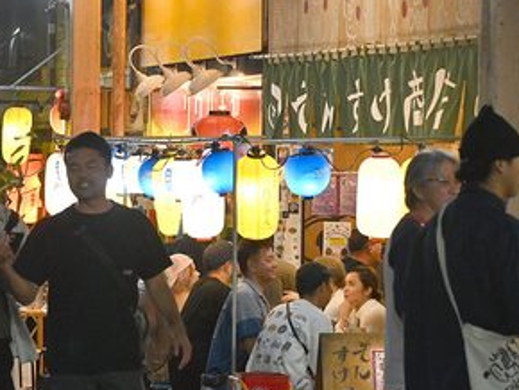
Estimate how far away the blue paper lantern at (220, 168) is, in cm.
1721.9
